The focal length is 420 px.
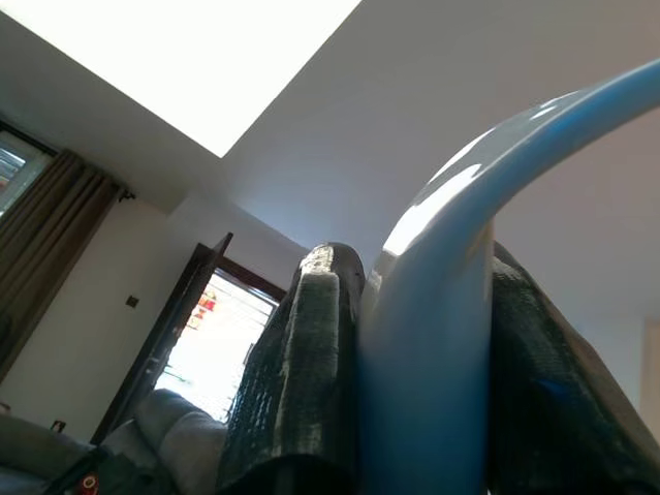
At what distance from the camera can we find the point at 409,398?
2.34 inches

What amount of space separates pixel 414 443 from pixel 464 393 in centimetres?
1.0

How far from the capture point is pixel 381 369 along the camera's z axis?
0.062m

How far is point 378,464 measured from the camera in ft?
0.200

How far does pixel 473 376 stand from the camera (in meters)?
0.061

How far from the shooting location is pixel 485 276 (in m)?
0.061

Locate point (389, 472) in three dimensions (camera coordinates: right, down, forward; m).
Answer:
(0.009, 0.033, 0.061)

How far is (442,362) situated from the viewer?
5.9 centimetres

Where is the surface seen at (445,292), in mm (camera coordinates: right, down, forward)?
(16, 6, 58)

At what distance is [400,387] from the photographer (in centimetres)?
6.0

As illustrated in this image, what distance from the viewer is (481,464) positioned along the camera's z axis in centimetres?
6.2

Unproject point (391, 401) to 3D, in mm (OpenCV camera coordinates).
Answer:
(9, 22, 61)

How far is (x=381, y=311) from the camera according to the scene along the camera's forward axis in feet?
0.201
